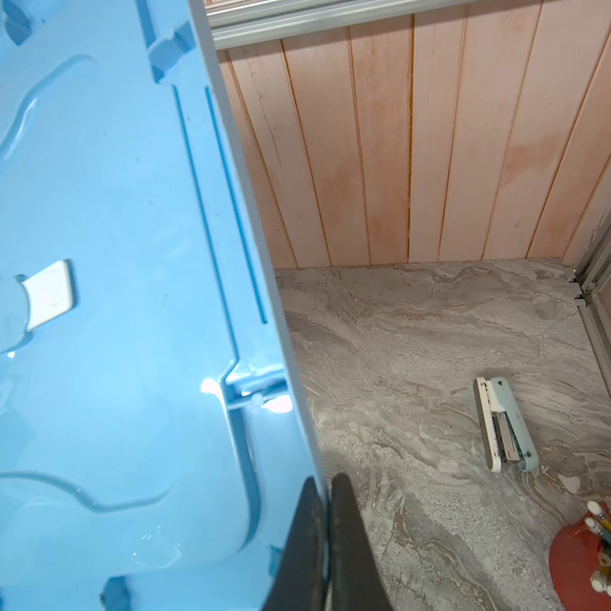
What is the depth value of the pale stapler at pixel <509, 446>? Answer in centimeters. 39.6 centimeters.
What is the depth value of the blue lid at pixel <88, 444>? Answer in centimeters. 12.5 centimeters.
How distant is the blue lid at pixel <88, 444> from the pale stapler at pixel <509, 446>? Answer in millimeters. 420 millimeters.
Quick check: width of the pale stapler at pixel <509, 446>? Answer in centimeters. 5.1 centimeters.
